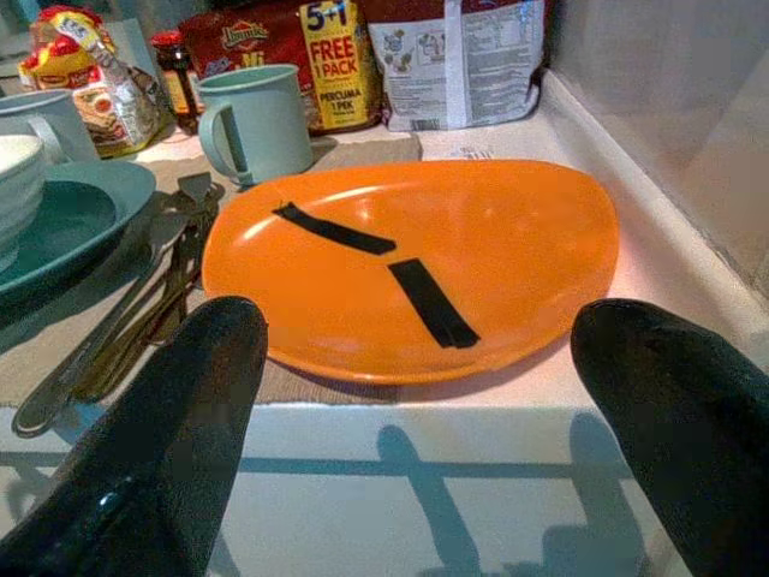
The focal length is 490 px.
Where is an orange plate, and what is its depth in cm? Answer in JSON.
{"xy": [517, 237], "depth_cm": 26.1}
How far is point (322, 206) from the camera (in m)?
0.33
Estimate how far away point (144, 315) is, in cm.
25.4
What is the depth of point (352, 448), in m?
0.20
